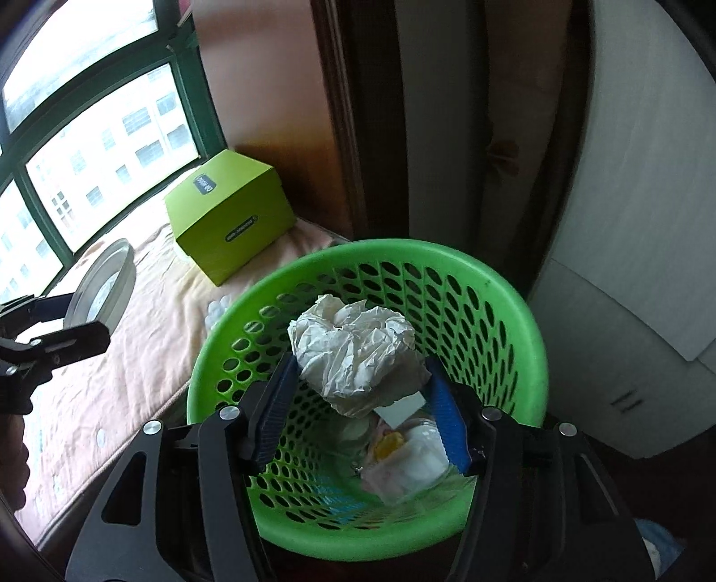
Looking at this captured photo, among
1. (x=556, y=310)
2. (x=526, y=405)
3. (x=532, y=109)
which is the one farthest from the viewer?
(x=556, y=310)

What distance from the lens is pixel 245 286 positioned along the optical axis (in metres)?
0.30

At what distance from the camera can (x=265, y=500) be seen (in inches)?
5.44

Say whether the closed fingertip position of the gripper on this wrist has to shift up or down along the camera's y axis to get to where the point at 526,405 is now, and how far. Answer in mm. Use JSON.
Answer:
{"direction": "down", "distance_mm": 30}

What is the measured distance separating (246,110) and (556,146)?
0.49 meters

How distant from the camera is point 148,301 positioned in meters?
0.32

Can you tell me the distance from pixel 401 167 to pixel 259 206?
6.69 inches

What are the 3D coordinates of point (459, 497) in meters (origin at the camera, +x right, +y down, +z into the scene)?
(0.052, 0.110, 0.108)

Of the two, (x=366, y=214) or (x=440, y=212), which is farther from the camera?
(x=440, y=212)

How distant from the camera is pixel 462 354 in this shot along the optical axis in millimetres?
274

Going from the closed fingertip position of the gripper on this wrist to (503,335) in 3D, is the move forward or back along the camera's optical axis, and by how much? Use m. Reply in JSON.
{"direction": "forward", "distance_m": 0.063}

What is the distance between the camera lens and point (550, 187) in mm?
406

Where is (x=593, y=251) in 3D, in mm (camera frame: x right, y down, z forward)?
(338, -55, 291)

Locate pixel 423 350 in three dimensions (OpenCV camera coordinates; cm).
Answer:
(7.9, 7.7, 33.3)

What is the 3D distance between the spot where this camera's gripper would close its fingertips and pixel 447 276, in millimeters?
148

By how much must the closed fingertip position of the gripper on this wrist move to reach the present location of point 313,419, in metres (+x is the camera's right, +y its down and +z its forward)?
(-0.063, 0.137, 0.207)

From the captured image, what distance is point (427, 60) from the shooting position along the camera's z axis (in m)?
0.23

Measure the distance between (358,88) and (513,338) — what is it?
241 millimetres

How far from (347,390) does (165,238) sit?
1.685 feet

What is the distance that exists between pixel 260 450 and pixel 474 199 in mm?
568

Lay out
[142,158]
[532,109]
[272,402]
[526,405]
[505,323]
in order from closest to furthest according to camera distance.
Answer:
[272,402]
[526,405]
[505,323]
[532,109]
[142,158]

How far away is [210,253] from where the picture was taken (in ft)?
0.92

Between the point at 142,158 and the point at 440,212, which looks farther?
the point at 142,158

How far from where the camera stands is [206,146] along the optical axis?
0.70m

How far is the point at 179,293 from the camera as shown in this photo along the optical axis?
31.2cm

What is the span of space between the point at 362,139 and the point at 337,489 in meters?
0.39

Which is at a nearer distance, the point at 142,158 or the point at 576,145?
the point at 576,145
